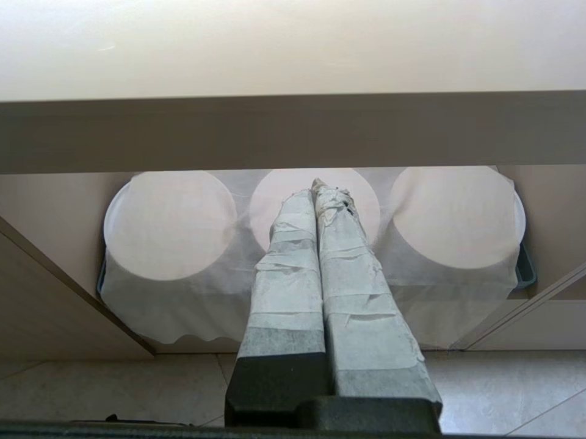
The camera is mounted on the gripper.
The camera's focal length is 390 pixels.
- Now determine: the point at (551, 357) or the point at (214, 249), which is farther from the camera? Reply in plain English.
- Looks like the point at (551, 357).
- Report the depth value at the point at (564, 365). Round it. Reply in plain English.
- Estimated at 106 cm.
- Estimate the distance from the camera to the point at (328, 139). Round it. Reply in plain English.
- 34 cm or so.
- how far between the point at (551, 357) and the point at (328, 139)
Round it. Reply in plain English.
- Best guess: 109 cm.
- Looking at this photo, what's the depth of the point at (292, 22)? Round it. Reply in plain English.
- I'd estimate 34 cm.
- does the point at (576, 111) sit further than 57 cm away from the lens
True or false?
- false
- i need the depth for the point at (193, 66)
Round it. Reply in plain English.
- Around 31 cm.
